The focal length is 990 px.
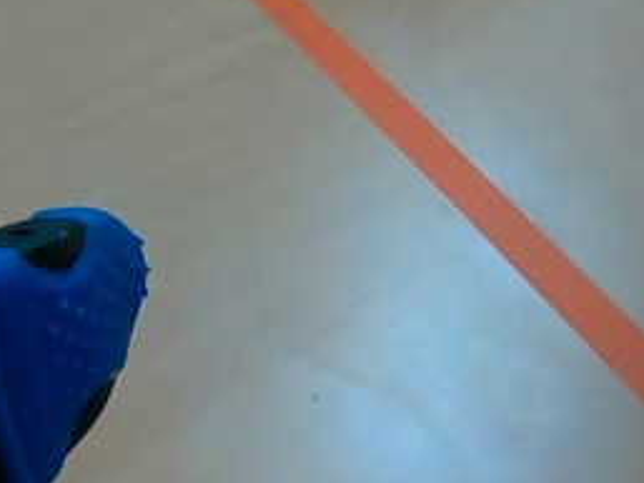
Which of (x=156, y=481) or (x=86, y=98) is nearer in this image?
(x=156, y=481)

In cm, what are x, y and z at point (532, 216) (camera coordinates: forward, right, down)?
(37.4, 8.1, -1.0)

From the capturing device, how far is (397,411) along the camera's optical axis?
1.090 feet

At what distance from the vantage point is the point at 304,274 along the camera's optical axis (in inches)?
14.53

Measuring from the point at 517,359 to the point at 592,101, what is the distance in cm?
13.0

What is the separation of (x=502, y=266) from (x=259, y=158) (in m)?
0.109

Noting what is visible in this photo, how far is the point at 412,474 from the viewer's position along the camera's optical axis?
0.319 meters

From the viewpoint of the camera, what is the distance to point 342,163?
0.398 m

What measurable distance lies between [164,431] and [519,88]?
20.2 centimetres

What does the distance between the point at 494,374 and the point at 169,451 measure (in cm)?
11.1

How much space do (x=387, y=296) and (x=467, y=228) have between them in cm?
4.2

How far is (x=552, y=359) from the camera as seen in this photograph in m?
0.337

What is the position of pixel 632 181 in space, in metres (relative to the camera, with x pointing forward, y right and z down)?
(0.379, 0.123, -0.024)

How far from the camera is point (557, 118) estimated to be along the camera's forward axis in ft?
1.320

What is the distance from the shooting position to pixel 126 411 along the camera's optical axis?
0.342 meters

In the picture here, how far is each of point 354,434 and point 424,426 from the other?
2.3 centimetres

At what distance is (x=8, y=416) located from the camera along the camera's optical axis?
0.095 meters

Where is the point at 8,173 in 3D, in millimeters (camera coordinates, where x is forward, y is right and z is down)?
(411, -123, -27)

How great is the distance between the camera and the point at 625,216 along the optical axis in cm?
36.9
